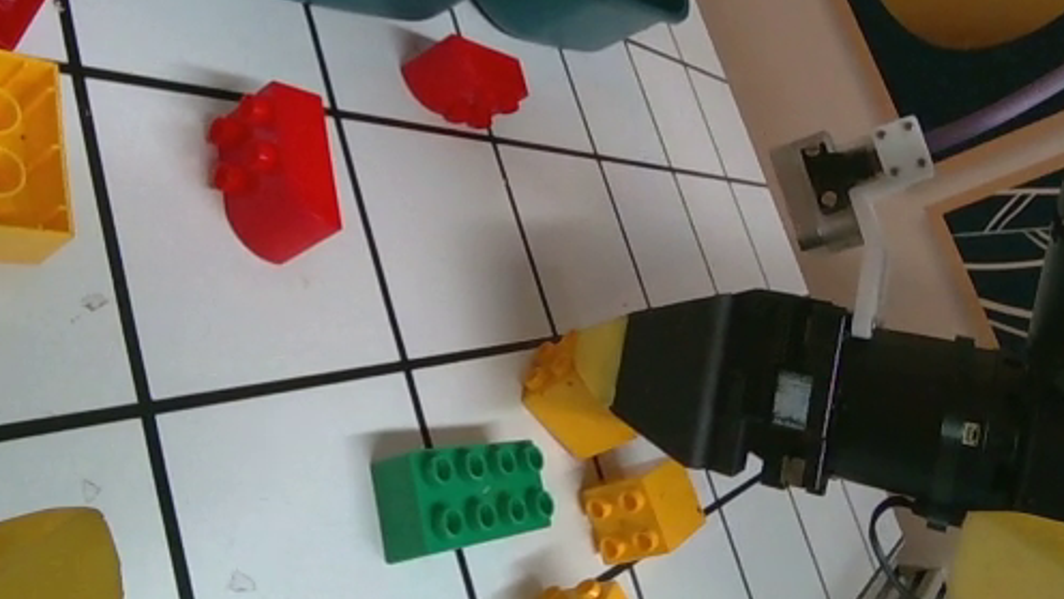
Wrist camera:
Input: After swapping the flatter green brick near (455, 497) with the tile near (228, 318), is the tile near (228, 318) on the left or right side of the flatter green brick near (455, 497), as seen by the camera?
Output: right
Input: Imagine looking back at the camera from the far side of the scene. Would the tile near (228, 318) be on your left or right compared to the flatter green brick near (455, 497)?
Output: right
